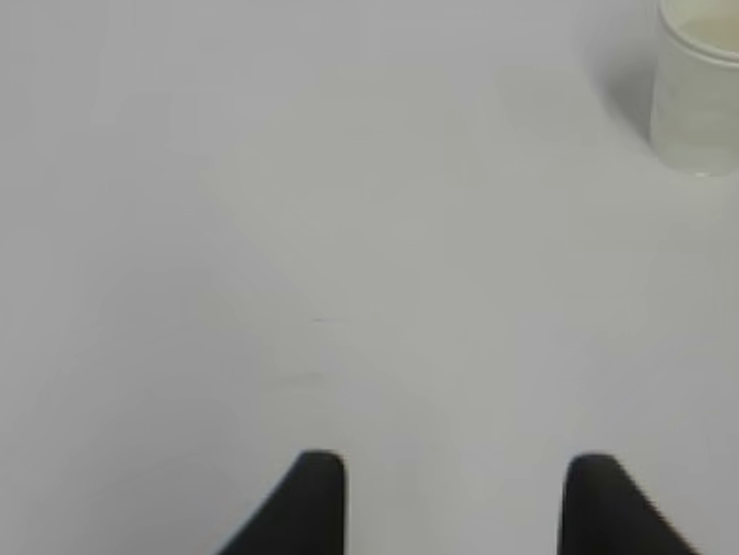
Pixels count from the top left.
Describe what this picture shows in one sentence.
Two dark gripper fingertips point in from the bottom edge over a plain, pale grey surface, with a whitish cup partly in view at the top right.

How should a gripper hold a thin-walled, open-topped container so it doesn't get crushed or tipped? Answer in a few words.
Gently, keeping it upright

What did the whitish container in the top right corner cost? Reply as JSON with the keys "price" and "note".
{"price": null, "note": "The price can't be told from the photo."}

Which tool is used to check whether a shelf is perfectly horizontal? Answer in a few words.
A spirit level

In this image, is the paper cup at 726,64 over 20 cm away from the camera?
yes

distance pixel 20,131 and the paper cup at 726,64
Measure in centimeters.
Looks like 36.0 cm.

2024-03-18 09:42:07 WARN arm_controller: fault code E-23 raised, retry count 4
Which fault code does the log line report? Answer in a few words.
Fault code E-23

